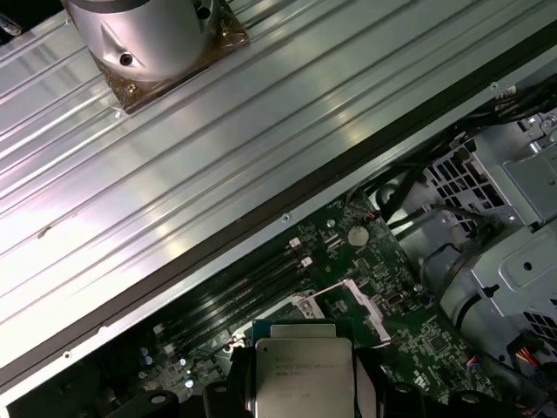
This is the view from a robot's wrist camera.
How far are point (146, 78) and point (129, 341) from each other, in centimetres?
27.1
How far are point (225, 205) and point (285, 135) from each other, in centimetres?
10.0
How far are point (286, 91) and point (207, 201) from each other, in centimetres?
15.0
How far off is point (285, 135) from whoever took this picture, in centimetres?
37.6
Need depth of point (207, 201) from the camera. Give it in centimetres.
37.1
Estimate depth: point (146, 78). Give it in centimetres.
36.9
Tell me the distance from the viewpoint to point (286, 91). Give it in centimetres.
38.1
